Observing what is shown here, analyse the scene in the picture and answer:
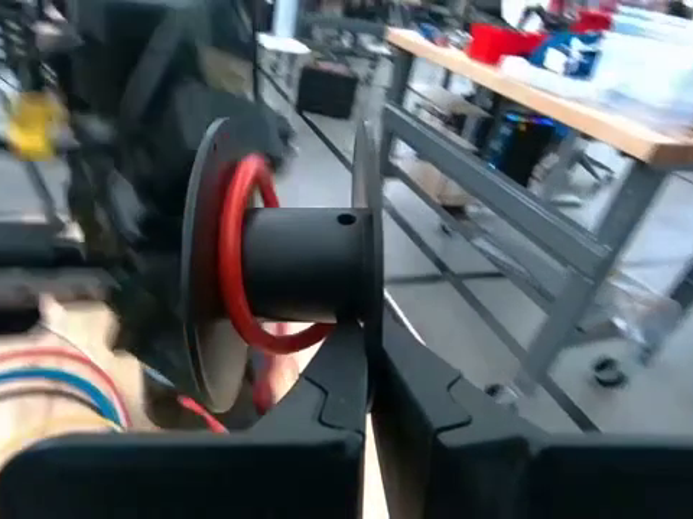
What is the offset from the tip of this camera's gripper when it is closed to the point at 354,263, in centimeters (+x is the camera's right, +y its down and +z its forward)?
(-0.3, -1.7, 0.3)

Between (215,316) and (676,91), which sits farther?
(676,91)

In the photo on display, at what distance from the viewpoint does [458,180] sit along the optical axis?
5.618 feet

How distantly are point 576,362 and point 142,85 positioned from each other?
2036 mm

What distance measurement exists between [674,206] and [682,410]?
2526mm

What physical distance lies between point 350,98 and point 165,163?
162.50 inches

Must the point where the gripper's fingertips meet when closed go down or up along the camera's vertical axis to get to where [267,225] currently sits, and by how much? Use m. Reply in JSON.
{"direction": "up", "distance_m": 0.026}

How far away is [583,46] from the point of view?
1.323 m

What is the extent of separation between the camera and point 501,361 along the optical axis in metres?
1.832

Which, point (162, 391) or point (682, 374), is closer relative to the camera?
point (162, 391)

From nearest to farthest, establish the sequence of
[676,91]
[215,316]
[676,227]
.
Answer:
[215,316]
[676,91]
[676,227]

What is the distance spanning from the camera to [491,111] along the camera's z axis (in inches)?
82.30

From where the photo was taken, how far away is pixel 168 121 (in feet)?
0.656

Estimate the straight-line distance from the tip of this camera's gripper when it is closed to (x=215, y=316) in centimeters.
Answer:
3.7

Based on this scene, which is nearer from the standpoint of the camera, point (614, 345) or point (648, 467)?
point (648, 467)

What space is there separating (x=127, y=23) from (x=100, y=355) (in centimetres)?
43.5

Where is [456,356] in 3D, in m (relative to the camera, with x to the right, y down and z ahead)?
(0.418, 0.371, 1.808)

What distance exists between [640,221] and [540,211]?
25.8 centimetres

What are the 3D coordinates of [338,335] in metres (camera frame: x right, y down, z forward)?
(-0.002, 0.014, 0.089)

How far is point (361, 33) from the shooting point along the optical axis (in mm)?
4804

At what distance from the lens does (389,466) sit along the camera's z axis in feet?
0.273

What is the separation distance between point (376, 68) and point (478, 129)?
353.3 centimetres

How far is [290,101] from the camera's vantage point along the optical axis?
13.607ft

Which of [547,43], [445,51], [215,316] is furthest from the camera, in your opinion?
[445,51]

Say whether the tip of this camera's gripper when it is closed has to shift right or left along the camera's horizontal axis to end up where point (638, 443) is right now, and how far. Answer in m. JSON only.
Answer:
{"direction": "right", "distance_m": 0.017}

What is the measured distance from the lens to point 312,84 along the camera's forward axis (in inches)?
156.79

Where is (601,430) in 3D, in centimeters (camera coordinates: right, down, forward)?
(86.5, 58.2, 163.2)
